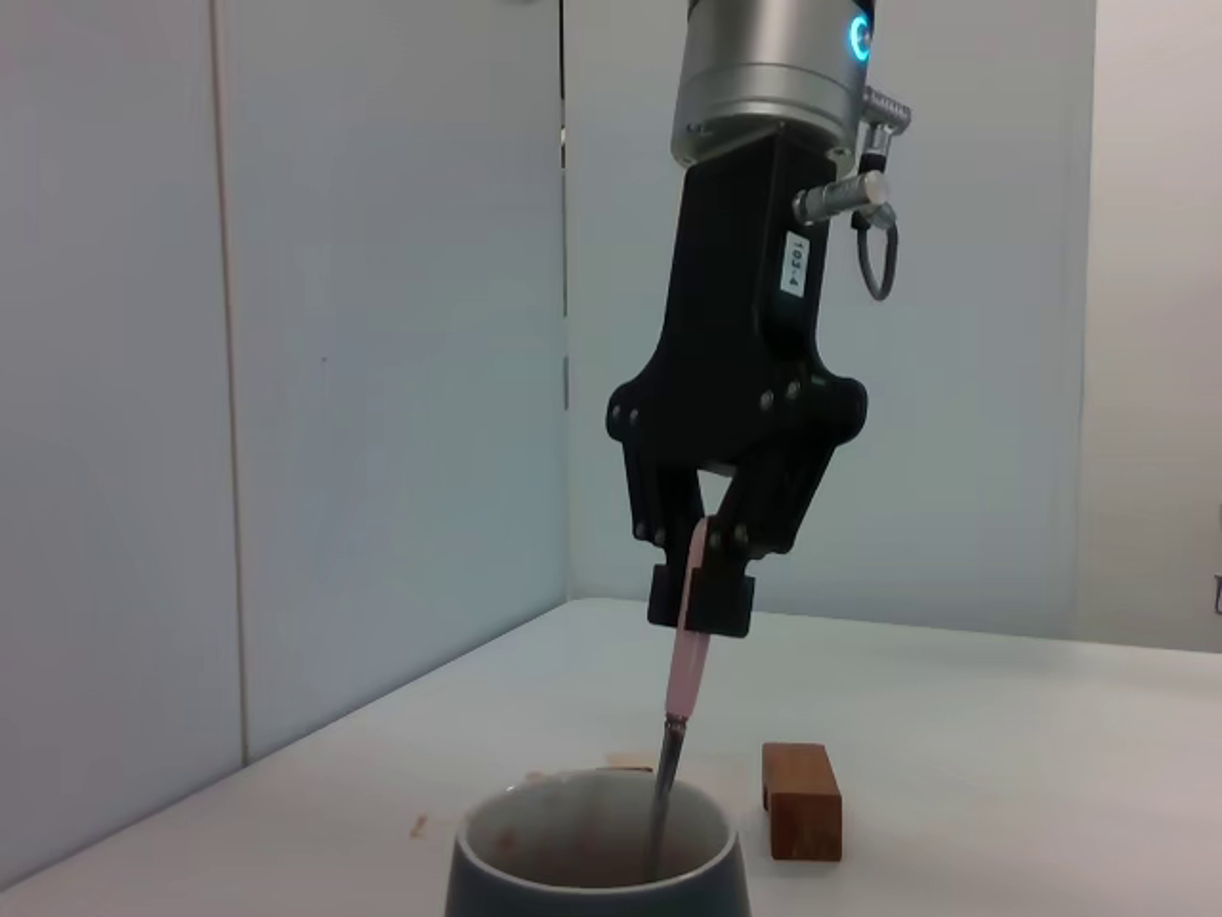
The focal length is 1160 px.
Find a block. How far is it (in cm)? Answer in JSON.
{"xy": [802, 801], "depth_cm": 49.2}
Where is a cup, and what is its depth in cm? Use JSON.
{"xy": [598, 864], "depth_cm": 36.0}
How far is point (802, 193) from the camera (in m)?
0.334
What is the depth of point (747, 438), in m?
0.331
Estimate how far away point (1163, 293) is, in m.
1.955
